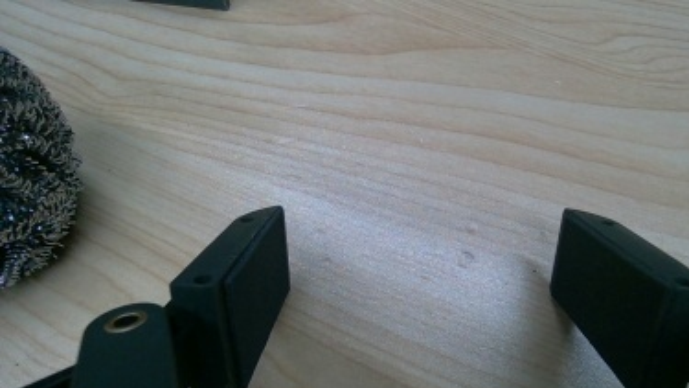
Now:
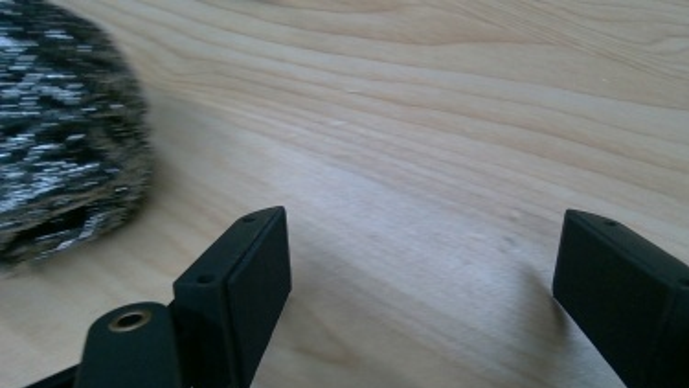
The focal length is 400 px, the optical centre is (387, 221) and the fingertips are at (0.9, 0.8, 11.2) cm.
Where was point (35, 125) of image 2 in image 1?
out of view
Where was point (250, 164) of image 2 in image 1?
[193, 190]
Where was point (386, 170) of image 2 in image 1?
[338, 187]
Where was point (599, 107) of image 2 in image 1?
[554, 110]
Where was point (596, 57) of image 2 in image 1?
[548, 59]
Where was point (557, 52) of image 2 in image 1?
[509, 56]
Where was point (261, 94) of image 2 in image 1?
[204, 114]
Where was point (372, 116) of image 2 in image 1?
[322, 131]
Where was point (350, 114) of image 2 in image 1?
[298, 131]
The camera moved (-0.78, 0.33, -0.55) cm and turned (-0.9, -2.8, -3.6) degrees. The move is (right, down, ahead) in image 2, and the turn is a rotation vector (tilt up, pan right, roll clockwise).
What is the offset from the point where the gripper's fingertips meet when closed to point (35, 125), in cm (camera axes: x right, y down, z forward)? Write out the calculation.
Match in image 1: out of view, so can't triangulate
Estimated depth ≈ 8.4 cm
Right of the camera = (x − centre x) × depth / focal length = (35 − 387) × 8.4 / 400 = -7.4 cm
Down from the camera = (y − centre y) × depth / focal length = (125 − 221) × 8.4 / 400 = -2.0 cm
Offset = (right, down, depth) − fingertips = (-7.4, -2.0, 8.4) − (0.9, 0.8, 11.2) = (-8.3, -2.8, -2.8) cm
Would closing now pinch that exact spot? no
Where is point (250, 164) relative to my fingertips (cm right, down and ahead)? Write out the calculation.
Match in image 1: (193, 190)
Lens distortion: small
Corrected for the turn = (193, 190) rotated by (0.9, 2.8, 3.6) degrees = (219, 173)
Disparity in x = 219 − 250 = -31 px
Pixels from centre = 219 − 387 = -168 px
Depth = (focal length × move right − pixels from centre × move ahead) / disparity = (400 × (-0.78) − (-168) × (-0.55)) / (-31) = (-312 − 92.4) / (-31) = -404.4 / (-31) = 13.0 cm
Right of the camera = (x − centre x) × depth / focal length = (250 − 387) × 13.0 / 400 = -4.5 cm
Down from the camera = (y − centre y) × depth / focal length = (164 − 221) × 13.0 / 400 = -1.9 cm
Offset = (right, down, depth) − fingertips = (-4.5, -1.9, 13.0) − (0.9, 0.8, 11.2) = (-5.4, -2.7, 1.8) cm
Would closing now pinch that exact spot? no
